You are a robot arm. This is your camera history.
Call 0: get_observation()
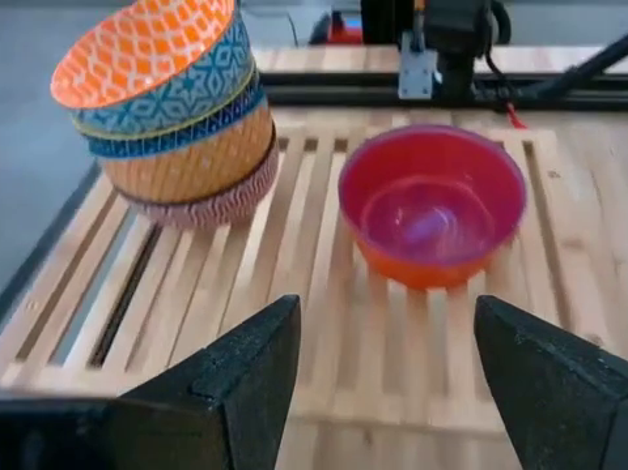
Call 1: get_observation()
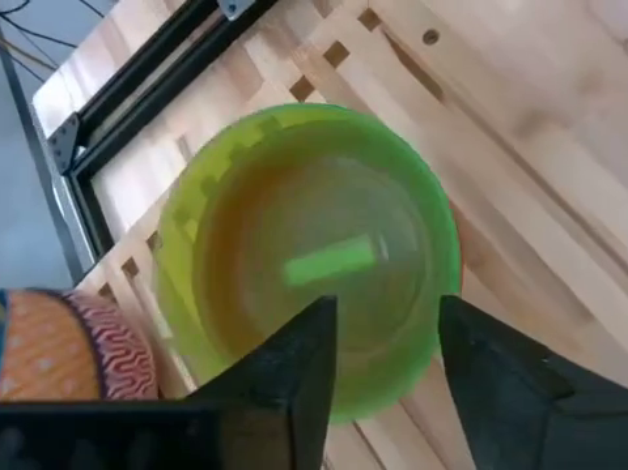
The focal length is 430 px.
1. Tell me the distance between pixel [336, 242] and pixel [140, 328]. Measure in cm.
18.5 cm
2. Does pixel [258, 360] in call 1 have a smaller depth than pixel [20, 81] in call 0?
Yes
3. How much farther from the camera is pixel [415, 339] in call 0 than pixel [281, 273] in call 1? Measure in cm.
9.7 cm
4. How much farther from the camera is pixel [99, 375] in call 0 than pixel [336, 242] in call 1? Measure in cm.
12.3 cm
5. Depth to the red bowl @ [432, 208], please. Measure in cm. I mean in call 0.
30.1 cm
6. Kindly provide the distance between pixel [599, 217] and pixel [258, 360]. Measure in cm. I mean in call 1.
32.7 cm
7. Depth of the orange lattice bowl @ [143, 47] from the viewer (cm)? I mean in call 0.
28.7 cm
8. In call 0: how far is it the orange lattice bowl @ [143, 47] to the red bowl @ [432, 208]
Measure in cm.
22.3 cm
